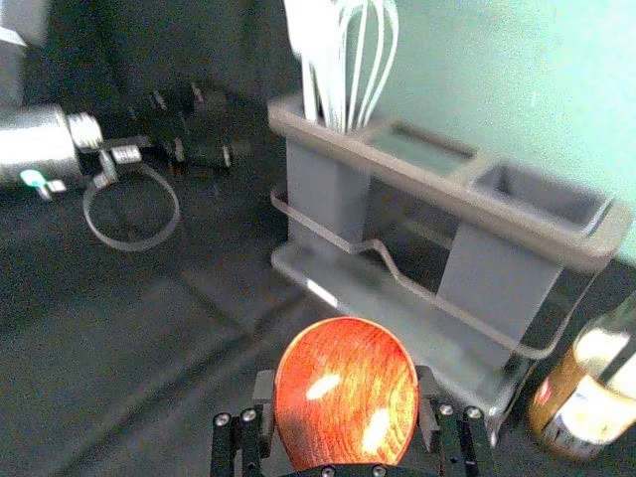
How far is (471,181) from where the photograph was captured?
0.218 meters

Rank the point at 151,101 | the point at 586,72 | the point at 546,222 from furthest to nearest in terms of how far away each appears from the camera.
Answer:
the point at 586,72
the point at 151,101
the point at 546,222

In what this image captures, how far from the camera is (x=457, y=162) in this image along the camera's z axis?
0.819 feet

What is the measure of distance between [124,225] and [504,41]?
2.203 ft

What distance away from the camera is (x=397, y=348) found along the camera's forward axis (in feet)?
0.538

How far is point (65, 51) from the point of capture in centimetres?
63.5

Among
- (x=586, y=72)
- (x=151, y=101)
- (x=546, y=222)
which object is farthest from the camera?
(x=586, y=72)

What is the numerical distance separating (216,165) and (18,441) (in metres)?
0.254

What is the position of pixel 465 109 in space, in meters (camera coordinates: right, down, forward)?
(0.294, -0.257, 0.771)

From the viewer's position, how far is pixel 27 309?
1.152 ft

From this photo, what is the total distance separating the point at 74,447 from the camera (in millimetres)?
264

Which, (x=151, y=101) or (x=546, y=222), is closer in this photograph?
(x=546, y=222)

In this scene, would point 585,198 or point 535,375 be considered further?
point 535,375

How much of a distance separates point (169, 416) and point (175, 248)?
0.179m

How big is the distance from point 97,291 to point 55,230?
120mm

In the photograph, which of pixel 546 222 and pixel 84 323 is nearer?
pixel 546 222

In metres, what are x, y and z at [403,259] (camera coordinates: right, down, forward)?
(0.091, 0.021, 0.411)

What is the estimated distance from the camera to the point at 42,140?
1.023 feet

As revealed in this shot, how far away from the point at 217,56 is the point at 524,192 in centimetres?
73.8

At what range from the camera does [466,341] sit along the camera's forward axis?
0.273 metres

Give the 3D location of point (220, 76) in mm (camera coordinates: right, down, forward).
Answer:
(-206, -348, 828)

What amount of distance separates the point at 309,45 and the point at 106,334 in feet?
0.927

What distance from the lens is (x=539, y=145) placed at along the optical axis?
0.709 m
